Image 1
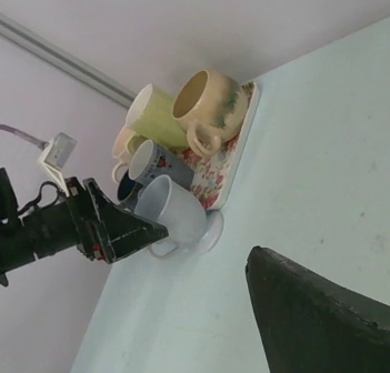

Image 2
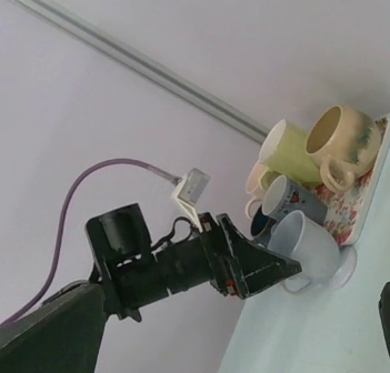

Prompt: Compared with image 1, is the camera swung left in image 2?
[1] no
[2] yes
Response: 2

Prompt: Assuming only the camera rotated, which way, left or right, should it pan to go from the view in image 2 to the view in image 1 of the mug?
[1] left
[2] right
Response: 2

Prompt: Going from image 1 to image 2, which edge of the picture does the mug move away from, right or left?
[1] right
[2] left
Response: 2

